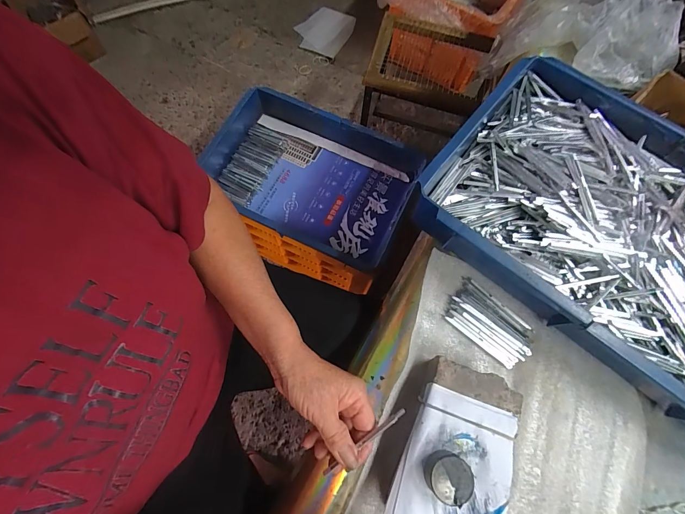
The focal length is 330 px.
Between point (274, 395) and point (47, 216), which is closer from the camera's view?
point (47, 216)

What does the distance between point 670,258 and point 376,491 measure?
40.3 cm

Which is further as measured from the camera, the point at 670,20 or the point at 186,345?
the point at 670,20

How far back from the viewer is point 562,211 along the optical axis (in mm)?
393

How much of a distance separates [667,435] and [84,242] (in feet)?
1.866

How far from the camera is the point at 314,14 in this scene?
1.084 meters

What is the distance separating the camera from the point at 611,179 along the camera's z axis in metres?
0.401

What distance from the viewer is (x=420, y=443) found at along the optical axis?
1.049 feet

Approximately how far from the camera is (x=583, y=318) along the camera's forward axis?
33.0cm

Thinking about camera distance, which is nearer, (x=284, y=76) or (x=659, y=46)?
(x=659, y=46)

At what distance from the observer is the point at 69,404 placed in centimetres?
19.8

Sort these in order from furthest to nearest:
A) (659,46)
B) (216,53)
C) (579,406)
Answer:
(216,53), (659,46), (579,406)

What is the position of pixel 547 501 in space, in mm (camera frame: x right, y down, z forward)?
(201, 240, 336)

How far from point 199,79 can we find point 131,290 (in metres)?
1.051

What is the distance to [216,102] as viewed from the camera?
1044mm

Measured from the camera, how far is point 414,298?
1.341 ft

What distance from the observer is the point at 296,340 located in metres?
0.313

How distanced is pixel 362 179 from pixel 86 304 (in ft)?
2.018

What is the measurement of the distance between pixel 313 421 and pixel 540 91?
0.481 meters

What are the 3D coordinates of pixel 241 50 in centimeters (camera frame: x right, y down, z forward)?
(-33.8, -68.6, 109.8)

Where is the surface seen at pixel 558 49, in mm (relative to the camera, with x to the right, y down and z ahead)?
(344, -332, 540)

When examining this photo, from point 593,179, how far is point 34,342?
1.737 ft

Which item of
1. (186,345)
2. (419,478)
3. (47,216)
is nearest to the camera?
(47,216)
